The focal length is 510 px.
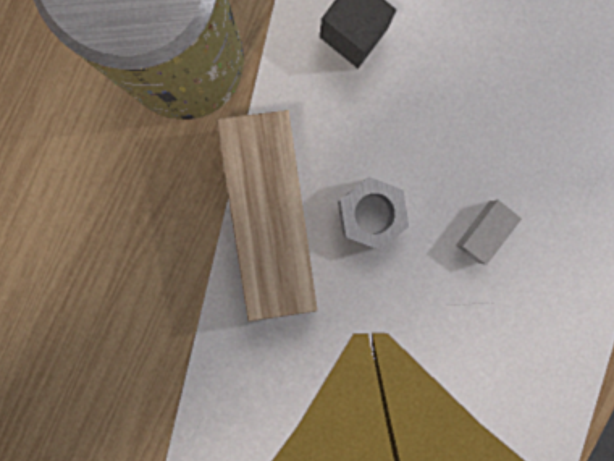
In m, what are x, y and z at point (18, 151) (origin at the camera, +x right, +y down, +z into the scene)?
(-0.172, -0.046, 0.322)

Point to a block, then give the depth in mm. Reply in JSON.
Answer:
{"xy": [267, 214], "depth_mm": 291}

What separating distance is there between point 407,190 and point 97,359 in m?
0.224

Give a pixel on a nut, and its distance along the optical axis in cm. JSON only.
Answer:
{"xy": [393, 209], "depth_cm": 30.8}

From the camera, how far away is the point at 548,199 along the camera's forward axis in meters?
0.326

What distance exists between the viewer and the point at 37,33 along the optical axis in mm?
322

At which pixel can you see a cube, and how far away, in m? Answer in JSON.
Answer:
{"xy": [356, 21], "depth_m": 0.292}

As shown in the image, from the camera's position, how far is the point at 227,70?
0.918 feet

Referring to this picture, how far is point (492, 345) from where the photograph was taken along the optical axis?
326 millimetres

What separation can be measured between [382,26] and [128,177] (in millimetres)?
175

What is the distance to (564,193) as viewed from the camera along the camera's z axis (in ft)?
1.069

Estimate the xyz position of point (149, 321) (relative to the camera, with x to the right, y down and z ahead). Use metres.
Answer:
(-0.098, 0.058, 0.324)

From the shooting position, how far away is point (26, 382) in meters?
0.323

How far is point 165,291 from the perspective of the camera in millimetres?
324

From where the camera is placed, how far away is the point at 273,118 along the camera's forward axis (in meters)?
0.291
